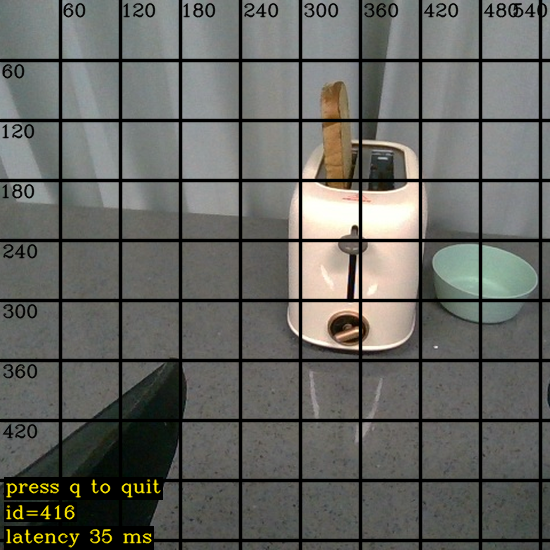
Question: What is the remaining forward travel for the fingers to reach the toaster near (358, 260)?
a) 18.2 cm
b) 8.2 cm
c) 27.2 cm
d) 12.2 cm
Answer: c

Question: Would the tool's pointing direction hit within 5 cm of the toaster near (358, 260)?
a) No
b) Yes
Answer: a

